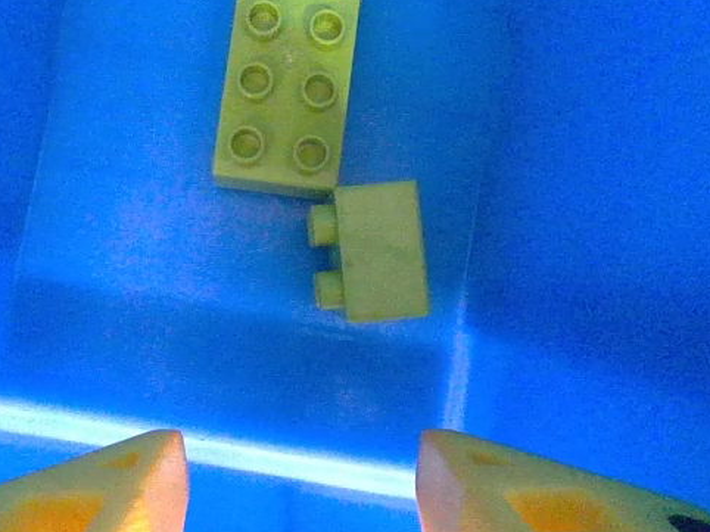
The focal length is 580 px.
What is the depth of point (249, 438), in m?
0.16
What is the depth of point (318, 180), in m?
0.14
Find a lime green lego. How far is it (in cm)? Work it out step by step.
Location: (283, 111)
Edge pixels: (229, 59), (350, 75)
Size in pixels = sqrt((350 - 229)^2 + (75 - 59)^2) = 122 px
Physical size ≈ 3.1 cm
Depth = focal length * physical size / size in pixels = 580 * 3.1 / 122 = 14.7 cm
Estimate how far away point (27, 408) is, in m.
0.15
